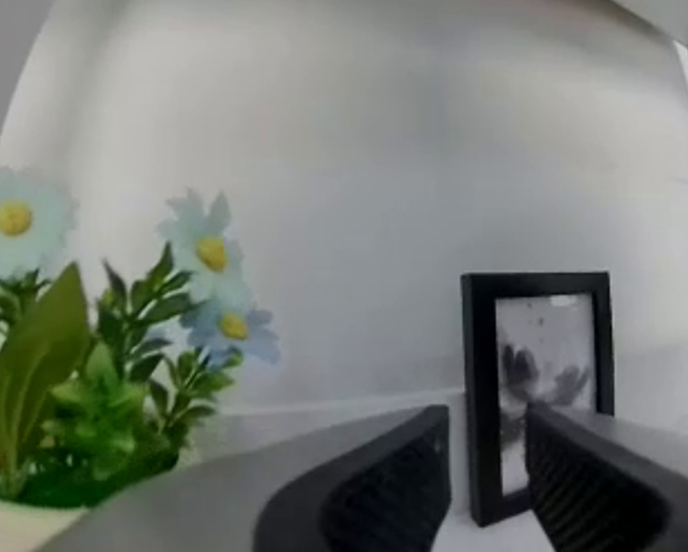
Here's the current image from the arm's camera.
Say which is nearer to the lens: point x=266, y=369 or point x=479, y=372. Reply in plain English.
Point x=479, y=372, it seems.
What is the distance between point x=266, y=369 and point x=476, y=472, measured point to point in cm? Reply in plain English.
About 15.3 cm apart.
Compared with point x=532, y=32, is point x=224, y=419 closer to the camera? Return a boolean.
true
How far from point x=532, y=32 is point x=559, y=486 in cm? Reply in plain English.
39.7 cm
